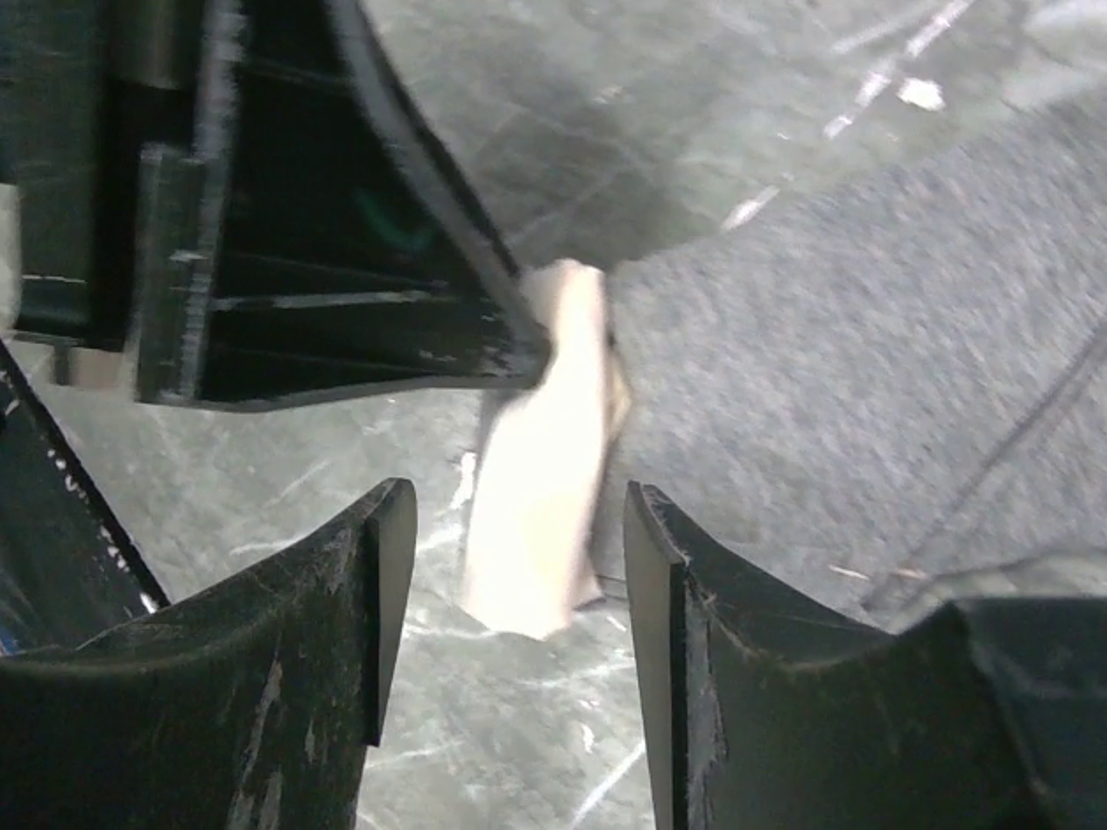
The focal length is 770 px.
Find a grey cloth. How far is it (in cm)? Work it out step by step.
Pixel: (933, 402)
Edges: (904, 168), (993, 563)
Size in the image = sqrt((993 - 904)^2 + (563 - 168)^2) = 405 px
Real size: about 8.8 cm
Depth = focal length * real size / size in the image = 770 * 8.8 / 405 = 16.7 cm
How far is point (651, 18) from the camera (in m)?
0.195
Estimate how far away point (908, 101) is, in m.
0.174
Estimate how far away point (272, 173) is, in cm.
12.7
